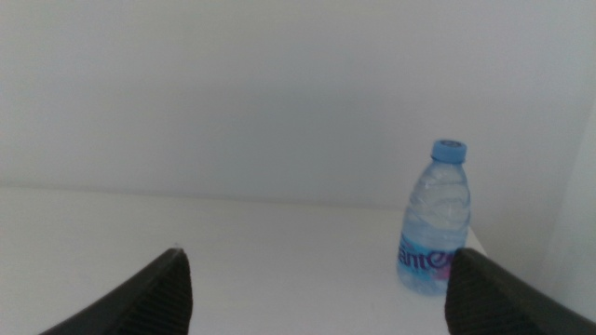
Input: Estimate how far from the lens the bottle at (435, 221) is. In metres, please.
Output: About 0.418 m.
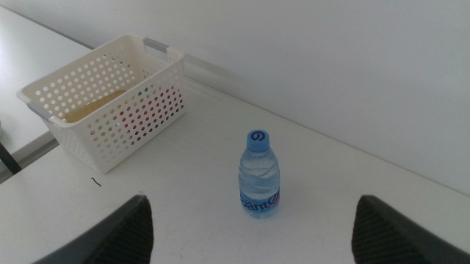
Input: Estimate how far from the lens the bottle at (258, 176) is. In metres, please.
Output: About 0.467 m.
